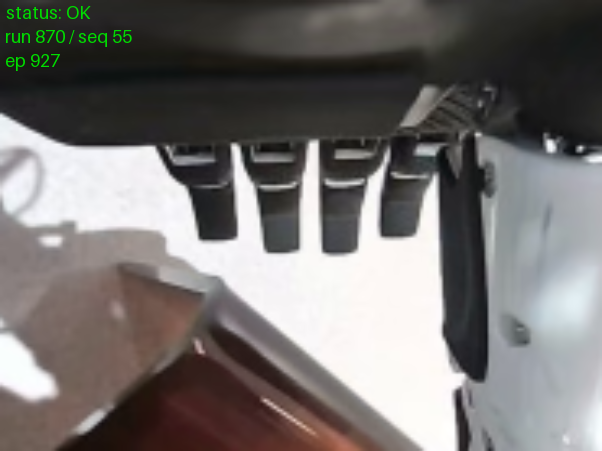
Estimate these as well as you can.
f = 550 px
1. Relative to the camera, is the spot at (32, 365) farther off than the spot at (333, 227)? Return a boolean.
True
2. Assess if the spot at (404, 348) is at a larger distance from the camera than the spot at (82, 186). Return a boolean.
True
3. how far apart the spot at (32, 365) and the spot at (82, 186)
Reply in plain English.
I'd say 0.183 m.
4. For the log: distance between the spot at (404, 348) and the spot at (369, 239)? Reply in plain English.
It's about 0.156 m.
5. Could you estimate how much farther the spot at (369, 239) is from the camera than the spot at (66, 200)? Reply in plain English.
The gap is 0.157 m.
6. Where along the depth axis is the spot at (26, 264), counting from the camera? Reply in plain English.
Estimated at 0.530 m.
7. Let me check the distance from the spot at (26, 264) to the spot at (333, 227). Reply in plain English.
Best guess: 0.417 m.
